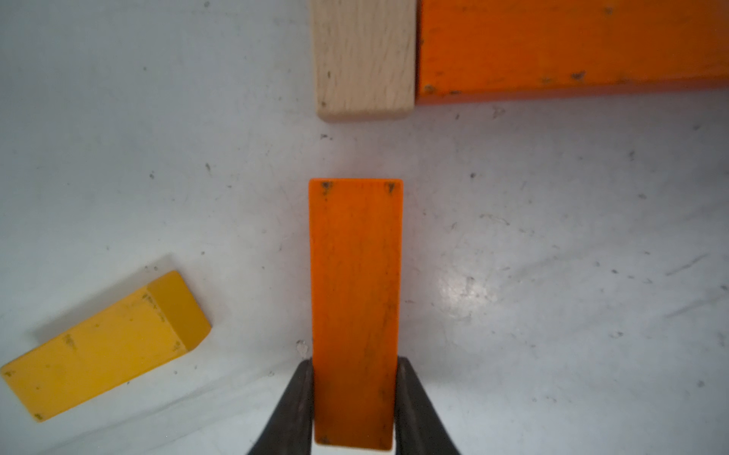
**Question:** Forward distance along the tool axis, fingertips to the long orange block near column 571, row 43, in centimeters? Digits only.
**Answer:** 1.6

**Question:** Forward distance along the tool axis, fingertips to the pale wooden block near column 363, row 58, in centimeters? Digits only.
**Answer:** 1.9

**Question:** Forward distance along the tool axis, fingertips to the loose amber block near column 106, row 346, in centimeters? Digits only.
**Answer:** 0.5

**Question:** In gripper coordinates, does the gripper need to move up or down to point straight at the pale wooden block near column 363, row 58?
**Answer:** up

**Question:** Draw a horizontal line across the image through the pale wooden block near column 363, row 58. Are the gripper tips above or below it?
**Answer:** below

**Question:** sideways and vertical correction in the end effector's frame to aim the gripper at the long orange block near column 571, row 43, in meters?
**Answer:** 0.055 to the right and 0.098 up

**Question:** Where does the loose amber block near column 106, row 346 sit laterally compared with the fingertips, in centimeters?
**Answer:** 9.6 to the left

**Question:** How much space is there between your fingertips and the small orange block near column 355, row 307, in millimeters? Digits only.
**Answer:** 32

